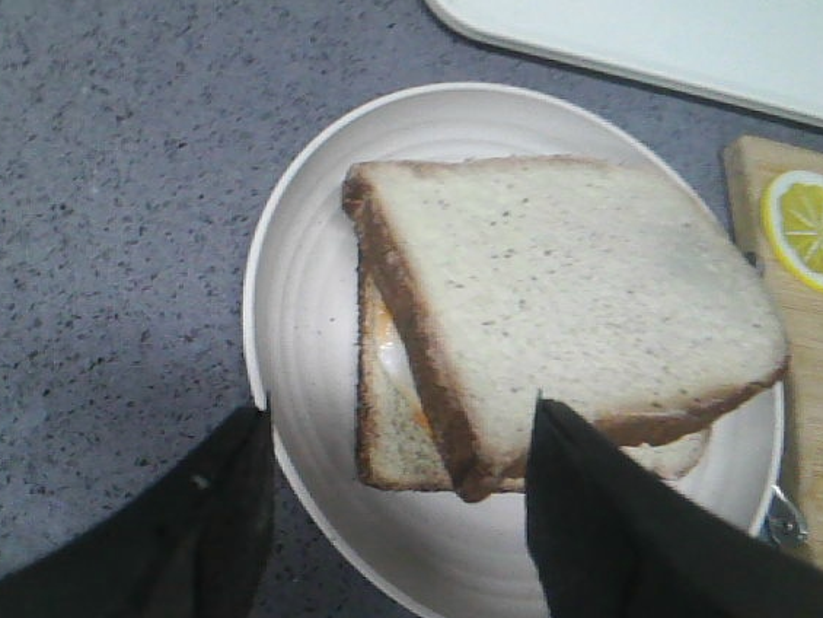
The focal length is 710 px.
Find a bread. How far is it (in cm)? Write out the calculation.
Position in the image: (577, 282)
Edge pixels: (516, 158), (633, 445)
Span in the image = sqrt((633 - 516)^2 + (445 - 158)^2) = 310 px
Physical span ≈ 10.5 cm
Depth = focal length * physical span / span in the image = 710 * 10.5 / 310 = 24.0 cm
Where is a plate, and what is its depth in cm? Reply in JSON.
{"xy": [442, 554], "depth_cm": 23.2}
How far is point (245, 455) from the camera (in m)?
0.10
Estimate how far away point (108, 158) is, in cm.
24.7
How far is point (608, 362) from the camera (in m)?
0.21
